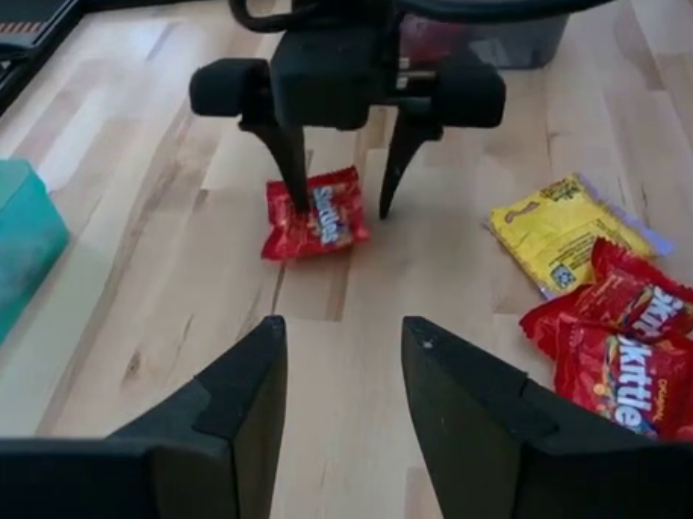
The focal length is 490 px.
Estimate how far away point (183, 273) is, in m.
0.347
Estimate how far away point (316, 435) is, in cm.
26.2
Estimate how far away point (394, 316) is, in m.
0.296
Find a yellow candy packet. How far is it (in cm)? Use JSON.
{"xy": [546, 229], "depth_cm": 29.5}
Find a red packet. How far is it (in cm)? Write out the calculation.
Position in the image: (318, 232)
Endpoints: (270, 222), (362, 205)
Size in the image = sqrt((362 - 270)**2 + (222 - 205)**2) = 94 px
Physical size ~ 6.3 cm
Distance = focal length * physical size / size in the image = 490 * 6.3 / 94 = 32.8 cm
